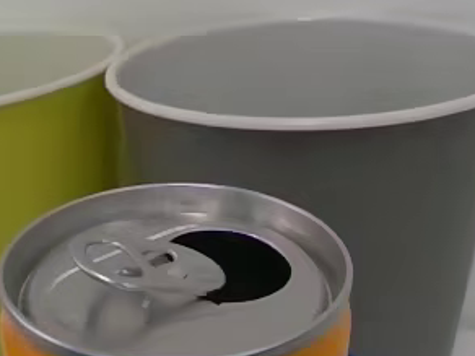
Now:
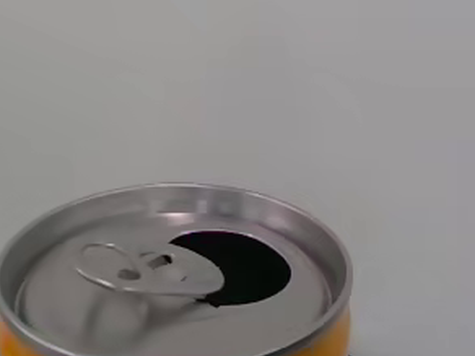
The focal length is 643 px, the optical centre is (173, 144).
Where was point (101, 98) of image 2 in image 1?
out of view
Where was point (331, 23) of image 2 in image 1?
out of view
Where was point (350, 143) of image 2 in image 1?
out of view
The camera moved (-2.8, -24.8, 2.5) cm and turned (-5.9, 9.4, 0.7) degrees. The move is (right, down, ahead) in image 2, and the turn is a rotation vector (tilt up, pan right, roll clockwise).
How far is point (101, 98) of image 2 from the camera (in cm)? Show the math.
Same point in image 1: out of view, so can't triangulate
Depth by eye ≈ 32.9 cm
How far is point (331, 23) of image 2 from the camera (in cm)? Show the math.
Same point in image 1: out of view, so can't triangulate
Depth by eye ≈ 29.6 cm
